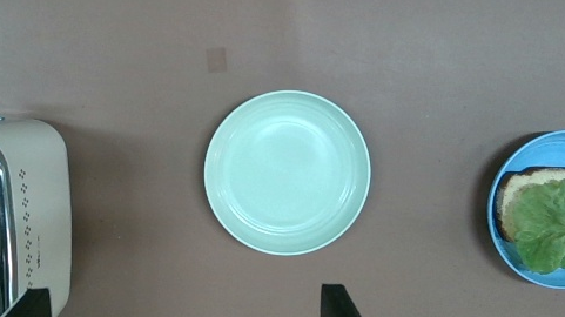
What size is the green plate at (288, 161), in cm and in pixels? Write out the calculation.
Real span ~ 19.8 cm
Opposite edges: (204, 172), (369, 172)
Apparent span = 369 - 204 = 165 px
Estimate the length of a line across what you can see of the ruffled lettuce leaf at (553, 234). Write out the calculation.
Real span ~ 10.0 cm
Opposite edges: (545, 183), (559, 266)
Apparent span = sqrt((559 - 545)**2 + (266 - 183)**2) = 84 px
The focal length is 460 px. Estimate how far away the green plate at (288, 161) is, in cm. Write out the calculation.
Distance = focal length * real span / apparent span = 460 * 19.8 / 165 = 55.2 cm
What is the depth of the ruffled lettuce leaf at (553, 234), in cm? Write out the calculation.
Distance = focal length * real span / apparent span = 460 * 10.0 / 84 = 54.8 cm
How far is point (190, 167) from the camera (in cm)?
56.2
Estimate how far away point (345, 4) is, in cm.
55.5
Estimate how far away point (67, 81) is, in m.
0.552
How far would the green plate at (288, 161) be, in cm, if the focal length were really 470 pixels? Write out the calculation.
Distance = focal length * real span / apparent span = 470 * 19.8 / 165 = 56.4 cm
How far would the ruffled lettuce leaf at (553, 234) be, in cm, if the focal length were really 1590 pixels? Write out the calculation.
Distance = focal length * real span / apparent span = 1590 * 10.0 / 84 = 189.3 cm
